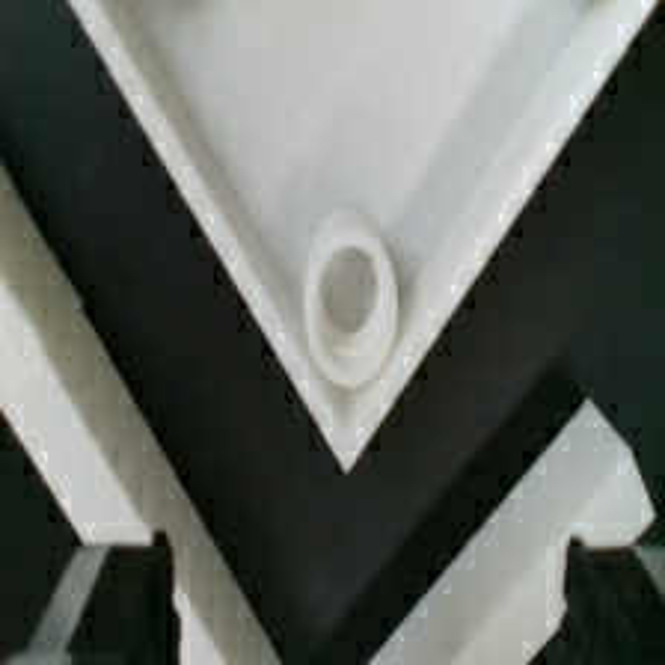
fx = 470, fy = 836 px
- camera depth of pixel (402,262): 7.3 inches
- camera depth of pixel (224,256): 6.0 inches
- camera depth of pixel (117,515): 6.7 inches
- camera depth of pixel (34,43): 6.6 inches
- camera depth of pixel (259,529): 8.0 inches
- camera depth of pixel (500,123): 7.0 inches
